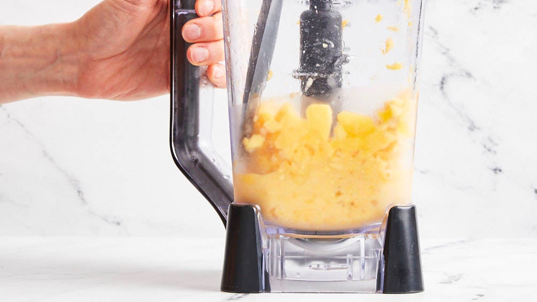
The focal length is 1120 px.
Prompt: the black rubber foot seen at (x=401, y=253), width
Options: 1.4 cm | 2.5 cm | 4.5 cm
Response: 2.5 cm

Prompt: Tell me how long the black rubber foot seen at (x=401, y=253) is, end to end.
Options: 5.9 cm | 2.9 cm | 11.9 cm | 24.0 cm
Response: 5.9 cm

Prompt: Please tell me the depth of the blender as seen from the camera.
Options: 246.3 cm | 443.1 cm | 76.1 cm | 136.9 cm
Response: 76.1 cm

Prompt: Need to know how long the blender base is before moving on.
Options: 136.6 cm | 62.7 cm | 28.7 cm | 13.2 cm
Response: 13.2 cm

